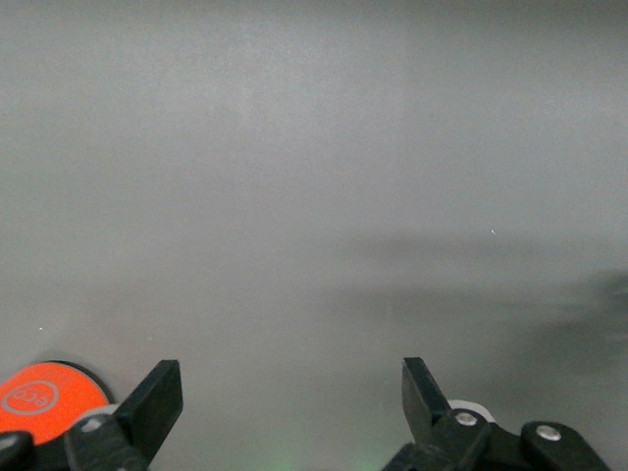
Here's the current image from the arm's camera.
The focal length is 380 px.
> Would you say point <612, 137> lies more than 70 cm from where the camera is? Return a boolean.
False
